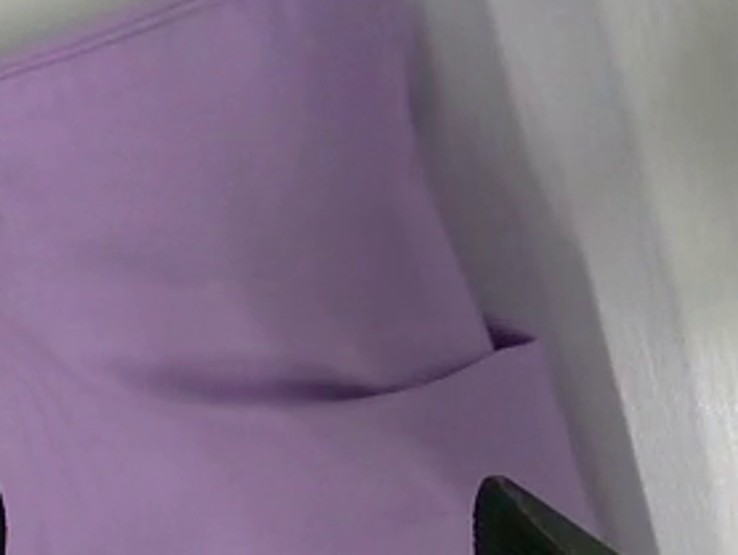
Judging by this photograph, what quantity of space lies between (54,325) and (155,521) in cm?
5.6

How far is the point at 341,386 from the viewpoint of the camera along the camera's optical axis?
8.98 inches

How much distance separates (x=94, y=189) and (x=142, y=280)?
24 millimetres

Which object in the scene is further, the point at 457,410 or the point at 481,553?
the point at 457,410

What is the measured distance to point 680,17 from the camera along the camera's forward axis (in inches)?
7.98

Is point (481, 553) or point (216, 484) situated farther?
point (216, 484)

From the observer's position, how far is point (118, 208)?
0.238 m

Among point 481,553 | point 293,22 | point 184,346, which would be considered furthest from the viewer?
point 184,346

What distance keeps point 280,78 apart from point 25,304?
0.313ft

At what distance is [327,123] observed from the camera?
0.692 ft

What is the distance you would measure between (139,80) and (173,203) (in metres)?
0.027

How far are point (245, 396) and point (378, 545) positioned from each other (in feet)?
0.149

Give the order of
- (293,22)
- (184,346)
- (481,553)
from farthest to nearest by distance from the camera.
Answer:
(184,346)
(293,22)
(481,553)

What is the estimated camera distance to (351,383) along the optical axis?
0.745ft

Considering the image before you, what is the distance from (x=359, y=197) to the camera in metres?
0.214

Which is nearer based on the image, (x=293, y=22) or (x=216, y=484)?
(x=293, y=22)

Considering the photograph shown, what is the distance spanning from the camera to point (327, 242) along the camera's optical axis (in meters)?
0.220

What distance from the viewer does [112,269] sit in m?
0.244

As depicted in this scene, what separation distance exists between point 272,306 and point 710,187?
0.092 meters

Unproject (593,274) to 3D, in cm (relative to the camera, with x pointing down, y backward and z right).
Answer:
(0.0, -22.1, 4.6)

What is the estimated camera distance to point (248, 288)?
0.756 feet

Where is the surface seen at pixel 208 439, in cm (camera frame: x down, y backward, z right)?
(3.9, -24.4, -3.8)

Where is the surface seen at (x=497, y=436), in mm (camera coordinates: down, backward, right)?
(33, -217, 26)
